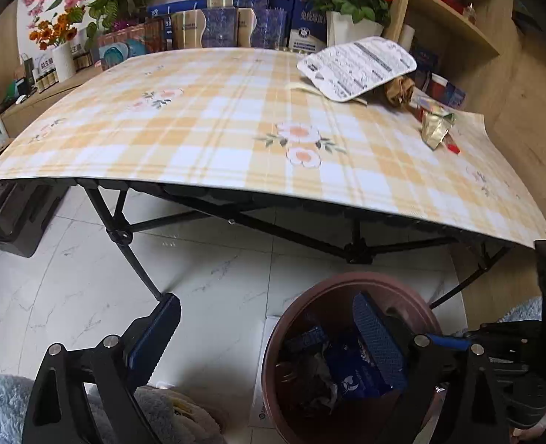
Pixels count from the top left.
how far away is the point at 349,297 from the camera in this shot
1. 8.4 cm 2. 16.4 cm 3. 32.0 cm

3

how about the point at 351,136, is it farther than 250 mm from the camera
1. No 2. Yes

1

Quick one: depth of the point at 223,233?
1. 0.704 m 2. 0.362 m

1

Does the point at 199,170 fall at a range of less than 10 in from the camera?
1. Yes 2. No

1

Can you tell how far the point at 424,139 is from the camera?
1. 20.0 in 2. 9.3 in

2

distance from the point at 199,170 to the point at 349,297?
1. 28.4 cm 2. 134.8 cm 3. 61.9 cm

1

